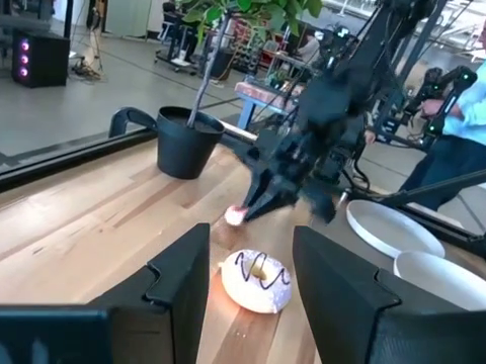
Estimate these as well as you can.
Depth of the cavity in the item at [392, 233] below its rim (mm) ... 14
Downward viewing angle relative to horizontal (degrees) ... 23
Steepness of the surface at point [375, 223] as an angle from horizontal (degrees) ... 1
